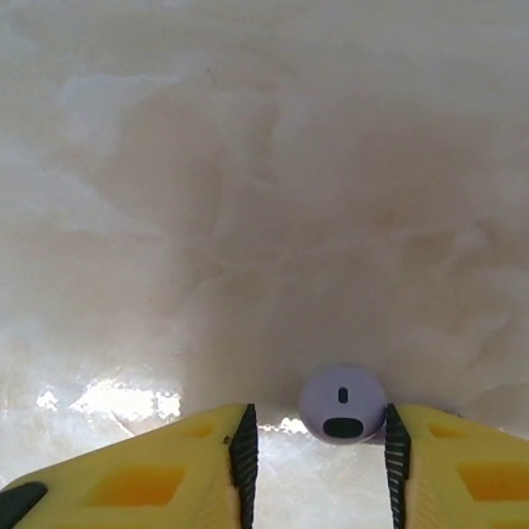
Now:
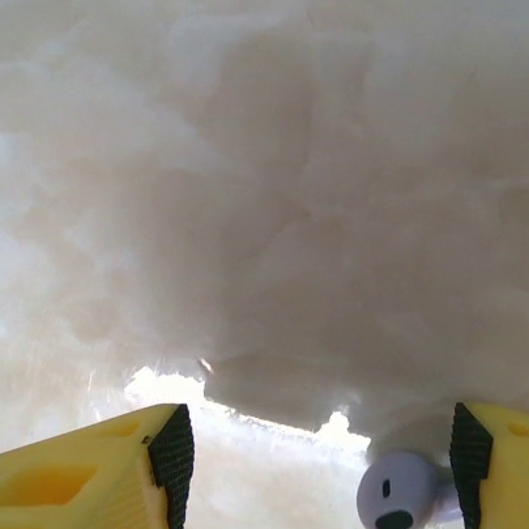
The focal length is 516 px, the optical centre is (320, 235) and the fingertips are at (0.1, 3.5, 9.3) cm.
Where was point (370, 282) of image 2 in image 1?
[287, 330]
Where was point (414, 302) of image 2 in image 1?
[330, 344]
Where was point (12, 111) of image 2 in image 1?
out of view
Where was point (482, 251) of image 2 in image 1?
[391, 295]
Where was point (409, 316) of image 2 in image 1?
[326, 358]
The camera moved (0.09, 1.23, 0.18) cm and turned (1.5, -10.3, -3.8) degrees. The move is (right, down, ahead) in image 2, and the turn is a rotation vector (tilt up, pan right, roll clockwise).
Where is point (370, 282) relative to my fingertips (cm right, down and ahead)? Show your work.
Same point in image 1: (287, 330)
Lens distortion: small
With the camera's turn undone = (287, 330) rotated by (-1.5, 10.3, 3.8) degrees = (373, 345)
Disparity in y = 345 - 282 = 63 px
Pixels from centre = 345 - 235 = 110 px
Depth = (focal length * move down - pixels from centre * move ahead) / disparity = (516 * 1.23 - 110 * 0.18) / 63 = (634.68 - 19.8) / 63 = 614.88 / 63 = 9.8 cm
Right of the camera = (x - centre x) * depth / focal length = (370 - 320) * 9.8 / 516 = 0.9 cm
Down from the camera = (y - centre y) * depth / focal length = (282 - 235) * 9.8 / 516 = 0.9 cm
From the fingertips = (right, down, depth) - fingertips = (0.9, 0.9, 9.8) - (0.1, 3.5, 9.3) = (0.8, -2.6, 0.5) cm
Between the fingers? no
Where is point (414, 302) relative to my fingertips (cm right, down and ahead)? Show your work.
Same point in image 1: (330, 344)
Lens distortion: small
With the camera's turn undone = (330, 344) rotated by (-1.5, 10.3, 3.8) degrees = (416, 364)
Disparity in y = 364 - 302 = 62 px
Pixels from centre = 364 - 235 = 129 px
Depth = (focal length * move down - pixels from centre * move ahead) / disparity = (516 * 1.23 - 129 * 0.18) / 62 = (634.68 - 23.22) / 62 = 611.46 / 62 = 9.9 cm
Right of the camera = (x - centre x) * depth / focal length = (414 - 320) * 9.9 / 516 = 1.8 cm
Down from the camera = (y - centre y) * depth / focal length = (302 - 235) * 9.9 / 516 = 1.3 cm
From the fingertips = (right, down, depth) - fingertips = (1.8, 1.3, 9.9) - (0.1, 3.5, 9.3) = (1.7, -2.2, 0.6) cm
Between the fingers? maybe
